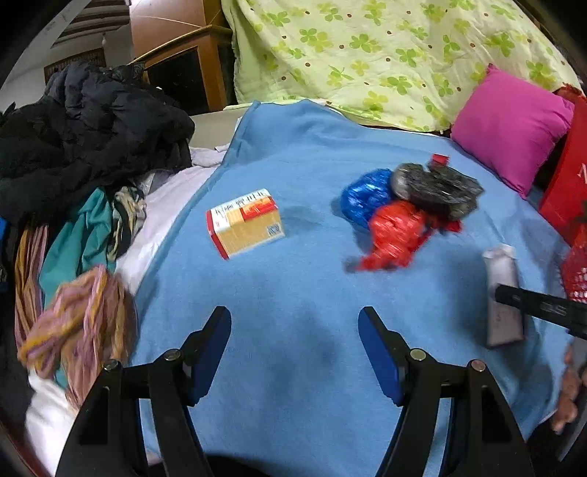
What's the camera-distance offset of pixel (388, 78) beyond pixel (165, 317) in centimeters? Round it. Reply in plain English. The extra depth of pixel (388, 78) over pixel (165, 317) is 40 cm.
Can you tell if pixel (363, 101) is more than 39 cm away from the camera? Yep
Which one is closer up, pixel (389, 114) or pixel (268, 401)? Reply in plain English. Comparing how far pixel (389, 114) and pixel (268, 401) are from the camera, the nearer is pixel (268, 401).
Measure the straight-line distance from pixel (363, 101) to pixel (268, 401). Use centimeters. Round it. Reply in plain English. Taking depth into account, pixel (363, 101) and pixel (268, 401) are 84 cm apart.
